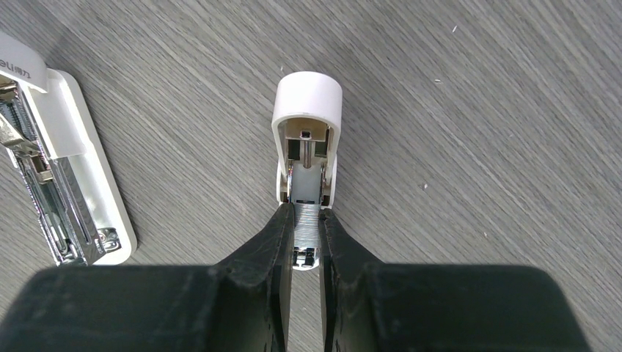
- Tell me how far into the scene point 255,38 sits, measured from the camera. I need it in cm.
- 15.5 centimeters.
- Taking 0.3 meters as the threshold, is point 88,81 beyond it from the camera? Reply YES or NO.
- NO.
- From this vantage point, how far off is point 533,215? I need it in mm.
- 171 millimeters.
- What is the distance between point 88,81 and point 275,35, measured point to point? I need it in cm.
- 9.9 centimeters.
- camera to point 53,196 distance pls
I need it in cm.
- 14.7 centimeters.
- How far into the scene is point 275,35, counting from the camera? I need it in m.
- 0.154 meters.
